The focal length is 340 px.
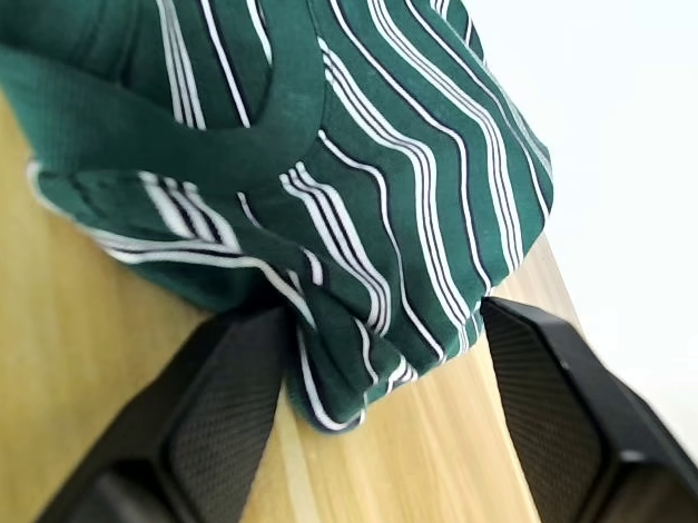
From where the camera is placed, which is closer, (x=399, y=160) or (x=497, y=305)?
(x=497, y=305)

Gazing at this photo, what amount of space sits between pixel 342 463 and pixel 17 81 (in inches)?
4.89

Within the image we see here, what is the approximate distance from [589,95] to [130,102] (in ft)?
2.25

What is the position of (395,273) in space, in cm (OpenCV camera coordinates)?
(1.7, 0.4, 12.0)

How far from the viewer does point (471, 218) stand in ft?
0.49

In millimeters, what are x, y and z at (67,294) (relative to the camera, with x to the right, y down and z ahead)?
(-60, 7, 74)

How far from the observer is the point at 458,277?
0.452 ft

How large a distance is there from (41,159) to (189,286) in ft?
0.13

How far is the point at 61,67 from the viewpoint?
72 millimetres

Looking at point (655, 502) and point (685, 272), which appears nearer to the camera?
point (655, 502)

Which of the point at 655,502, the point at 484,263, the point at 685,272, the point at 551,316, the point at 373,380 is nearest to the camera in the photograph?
the point at 655,502

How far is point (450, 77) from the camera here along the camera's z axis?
164mm

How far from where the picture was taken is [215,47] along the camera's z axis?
0.10m

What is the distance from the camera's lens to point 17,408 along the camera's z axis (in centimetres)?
6.3

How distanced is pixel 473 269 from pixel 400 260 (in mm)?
41

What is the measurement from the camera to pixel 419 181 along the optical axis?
13.1 centimetres

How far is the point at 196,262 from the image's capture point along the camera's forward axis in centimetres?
8.2
